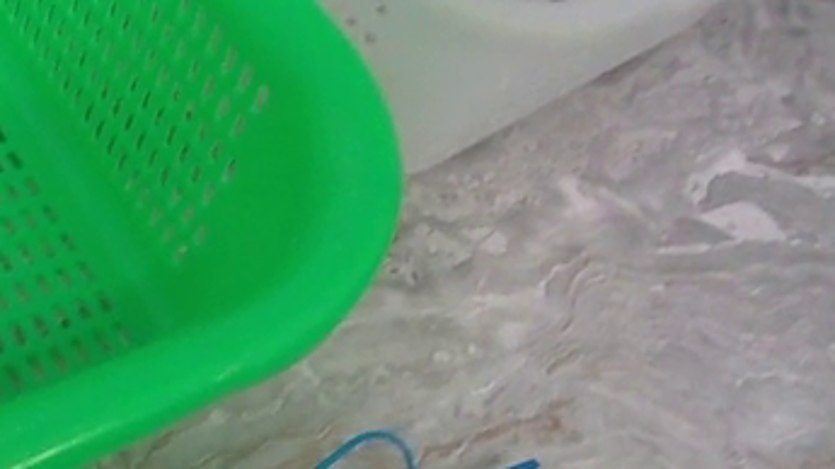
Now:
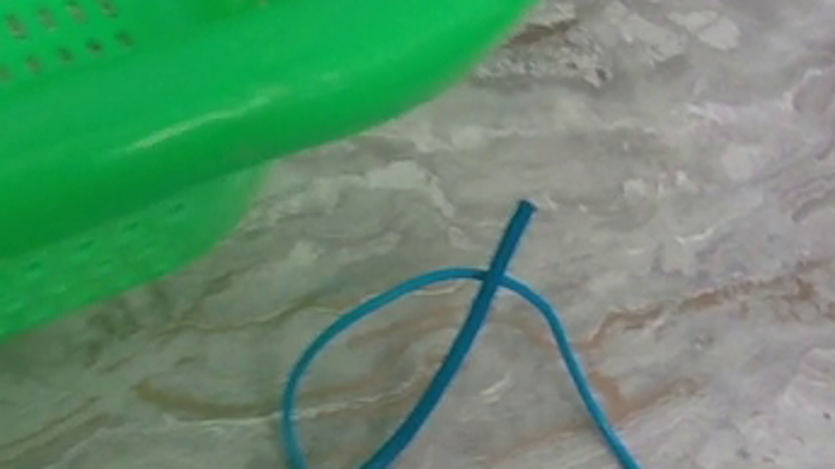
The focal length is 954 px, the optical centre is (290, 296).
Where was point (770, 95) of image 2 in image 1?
[529, 286]
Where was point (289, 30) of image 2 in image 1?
[236, 330]
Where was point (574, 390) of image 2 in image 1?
out of view
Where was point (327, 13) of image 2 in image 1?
[254, 319]
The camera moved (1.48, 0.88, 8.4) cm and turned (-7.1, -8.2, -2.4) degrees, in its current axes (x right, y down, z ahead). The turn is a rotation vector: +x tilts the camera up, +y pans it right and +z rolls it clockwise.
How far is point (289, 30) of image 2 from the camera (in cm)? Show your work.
Match in image 1: (236, 330)
Lens distortion: small
With the camera's turn undone = (236, 330) rotated by (7.1, 8.2, 2.4) degrees = (374, 212)
Shift in y = 212 − 30 = 182 px
Pixels from centre = 212 − 296 = -84 px
Depth = (focal length × move down − pixels from centre × move ahead) / shift = (954 × 0.88 − (-84) × 8.4) / 182 = (839.52 − (-705.6)) / 182 = 1545.12 / 182 = 8.5 cm
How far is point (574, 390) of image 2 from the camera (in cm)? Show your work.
Match in image 1: out of view, so can't triangulate
Depth ≈ 17.7 cm
